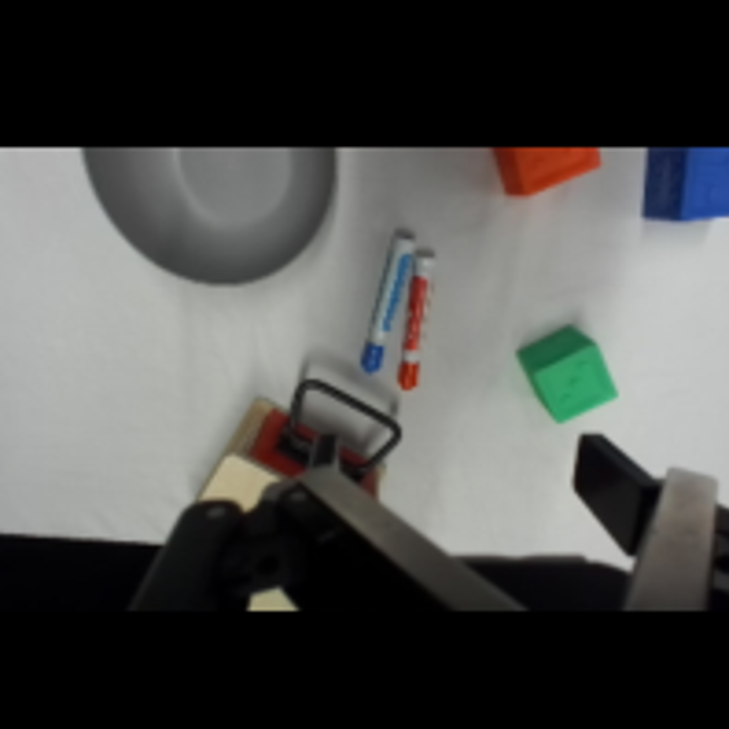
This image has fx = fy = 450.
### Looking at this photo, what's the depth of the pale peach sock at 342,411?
no pale peach sock in view

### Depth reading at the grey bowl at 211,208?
374 millimeters

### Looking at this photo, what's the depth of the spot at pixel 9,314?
410 millimeters

